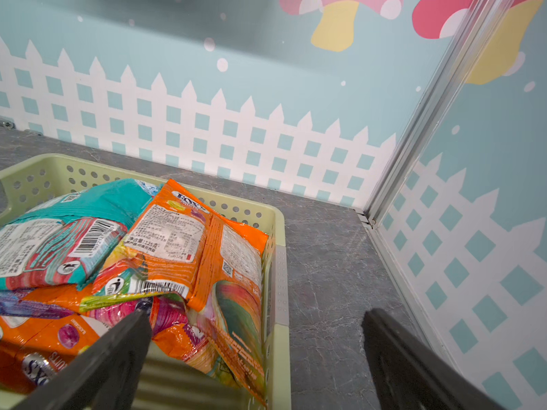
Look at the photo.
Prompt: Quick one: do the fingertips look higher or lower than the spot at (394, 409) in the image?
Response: Higher

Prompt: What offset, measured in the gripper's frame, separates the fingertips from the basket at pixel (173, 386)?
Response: Left 6.9 cm, then down 12.4 cm, then forward 4.1 cm

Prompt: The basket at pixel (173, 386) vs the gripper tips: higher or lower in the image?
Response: Lower

